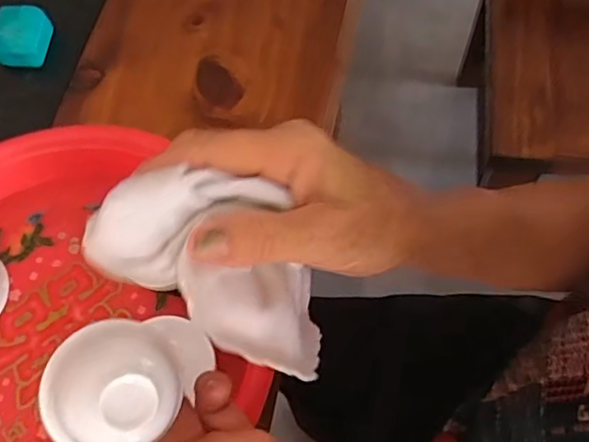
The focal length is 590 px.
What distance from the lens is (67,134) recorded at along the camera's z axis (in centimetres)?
38.9

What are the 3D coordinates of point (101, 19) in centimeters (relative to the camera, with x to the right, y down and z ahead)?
(-15.1, -15.8, 46.9)

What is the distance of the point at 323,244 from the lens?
234mm

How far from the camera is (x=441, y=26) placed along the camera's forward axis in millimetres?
1323

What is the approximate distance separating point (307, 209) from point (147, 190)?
0.063 meters

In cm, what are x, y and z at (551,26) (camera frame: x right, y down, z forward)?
(41.9, -31.7, 95.3)

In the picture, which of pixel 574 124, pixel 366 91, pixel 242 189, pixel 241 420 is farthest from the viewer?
pixel 366 91

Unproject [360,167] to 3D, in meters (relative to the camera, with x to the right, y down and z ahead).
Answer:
(0.028, -0.023, 0.251)

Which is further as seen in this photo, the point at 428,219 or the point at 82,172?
the point at 82,172

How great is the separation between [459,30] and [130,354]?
4.174 ft

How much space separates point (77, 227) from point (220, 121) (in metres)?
0.119

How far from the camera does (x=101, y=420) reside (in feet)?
0.673

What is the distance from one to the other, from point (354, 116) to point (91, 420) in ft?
3.414

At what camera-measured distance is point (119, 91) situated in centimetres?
42.9

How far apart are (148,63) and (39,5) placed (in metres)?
0.103

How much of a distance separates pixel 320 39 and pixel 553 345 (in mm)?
284

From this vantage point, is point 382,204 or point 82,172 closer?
point 382,204

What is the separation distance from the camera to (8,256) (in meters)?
0.384

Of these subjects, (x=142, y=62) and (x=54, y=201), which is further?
(x=142, y=62)

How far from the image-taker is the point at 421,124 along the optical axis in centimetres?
122.4

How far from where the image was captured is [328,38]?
46.9cm

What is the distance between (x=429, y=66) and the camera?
134.2cm

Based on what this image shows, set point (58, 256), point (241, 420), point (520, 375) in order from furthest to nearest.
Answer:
point (58, 256) → point (520, 375) → point (241, 420)
